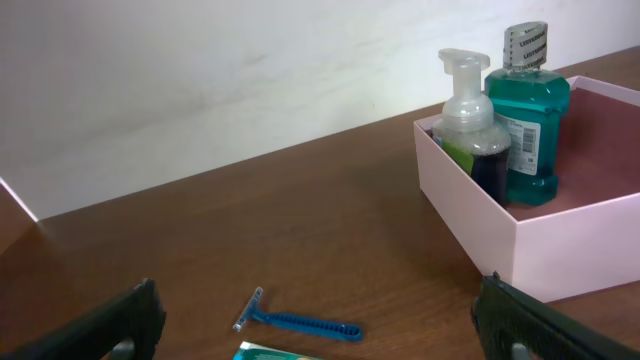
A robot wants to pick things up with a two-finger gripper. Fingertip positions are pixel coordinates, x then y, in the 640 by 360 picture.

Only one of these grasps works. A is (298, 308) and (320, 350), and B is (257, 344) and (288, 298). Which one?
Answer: B

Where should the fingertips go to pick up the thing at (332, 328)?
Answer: [[291, 343], [308, 309]]

